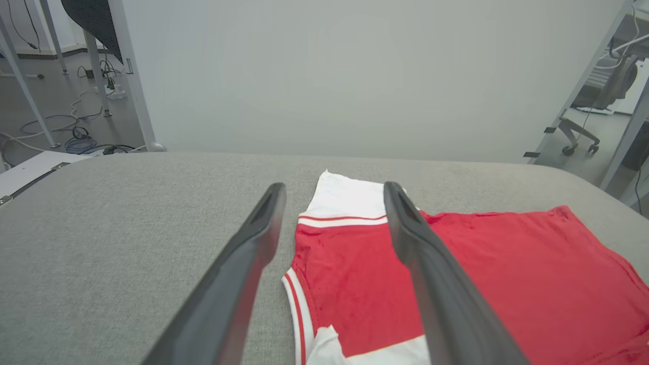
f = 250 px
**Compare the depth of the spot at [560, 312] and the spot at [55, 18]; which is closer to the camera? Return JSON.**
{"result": "spot at [560, 312]"}

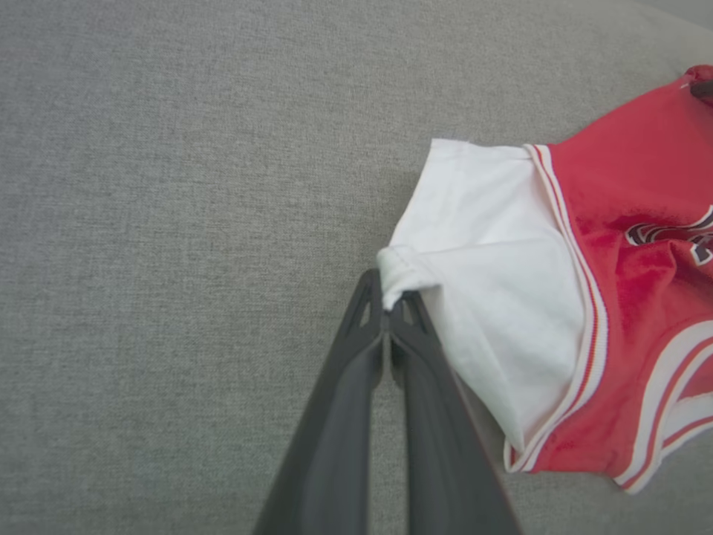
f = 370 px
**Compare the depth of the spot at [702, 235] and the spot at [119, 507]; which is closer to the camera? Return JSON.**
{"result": "spot at [119, 507]"}

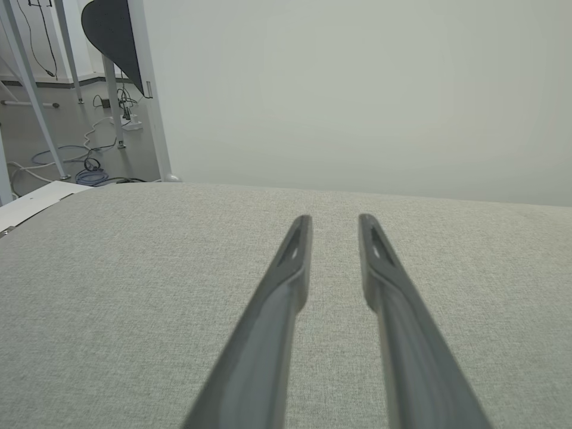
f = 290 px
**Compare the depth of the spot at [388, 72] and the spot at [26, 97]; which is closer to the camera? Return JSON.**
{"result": "spot at [388, 72]"}

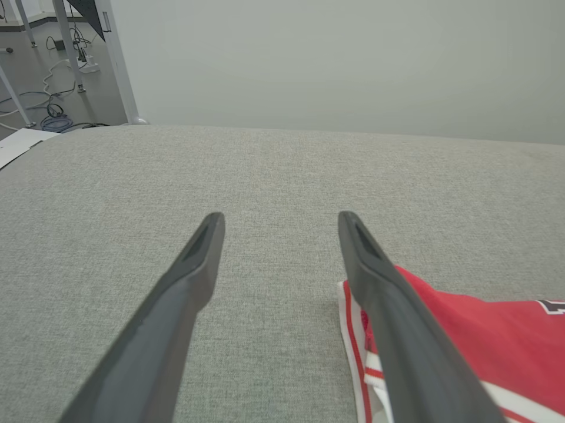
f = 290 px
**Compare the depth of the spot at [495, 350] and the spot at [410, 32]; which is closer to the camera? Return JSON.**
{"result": "spot at [495, 350]"}

